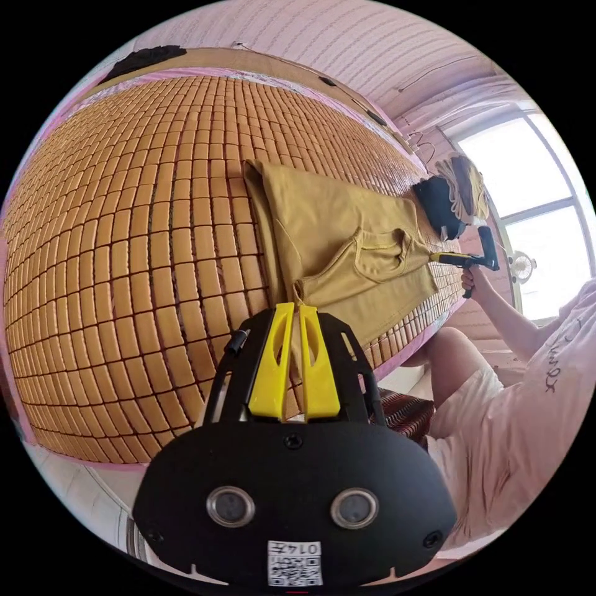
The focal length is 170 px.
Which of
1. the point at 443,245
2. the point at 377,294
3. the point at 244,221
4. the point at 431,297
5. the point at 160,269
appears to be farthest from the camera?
the point at 443,245

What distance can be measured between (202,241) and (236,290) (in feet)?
0.220

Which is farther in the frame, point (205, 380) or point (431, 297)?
point (431, 297)

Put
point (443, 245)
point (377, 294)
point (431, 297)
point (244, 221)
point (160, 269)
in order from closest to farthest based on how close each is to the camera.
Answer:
point (160, 269) < point (244, 221) < point (377, 294) < point (431, 297) < point (443, 245)

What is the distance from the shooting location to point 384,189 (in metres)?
0.400

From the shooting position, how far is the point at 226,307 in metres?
0.171

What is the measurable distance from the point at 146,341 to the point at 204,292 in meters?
0.077

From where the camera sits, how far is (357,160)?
363 millimetres

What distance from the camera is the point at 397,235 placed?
0.339 m

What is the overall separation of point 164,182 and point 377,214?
1.299 ft

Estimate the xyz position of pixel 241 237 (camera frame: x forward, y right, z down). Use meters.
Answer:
(0.188, -0.068, -0.077)

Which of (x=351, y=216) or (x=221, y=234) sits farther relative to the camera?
(x=351, y=216)

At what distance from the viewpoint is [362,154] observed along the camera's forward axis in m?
0.389

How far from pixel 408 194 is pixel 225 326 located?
72.8cm

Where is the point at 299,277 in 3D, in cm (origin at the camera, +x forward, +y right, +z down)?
(21.0, -0.1, -3.1)

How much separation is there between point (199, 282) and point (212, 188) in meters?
0.124

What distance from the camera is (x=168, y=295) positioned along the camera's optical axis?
0.471 ft

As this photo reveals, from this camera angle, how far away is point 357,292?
26.0cm

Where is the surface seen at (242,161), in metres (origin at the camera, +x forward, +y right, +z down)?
(0.202, -0.087, -0.211)

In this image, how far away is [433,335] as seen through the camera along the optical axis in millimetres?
541

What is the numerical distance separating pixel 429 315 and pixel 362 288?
0.967ft

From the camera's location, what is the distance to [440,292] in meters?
0.479

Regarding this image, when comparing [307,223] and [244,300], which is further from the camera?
[307,223]
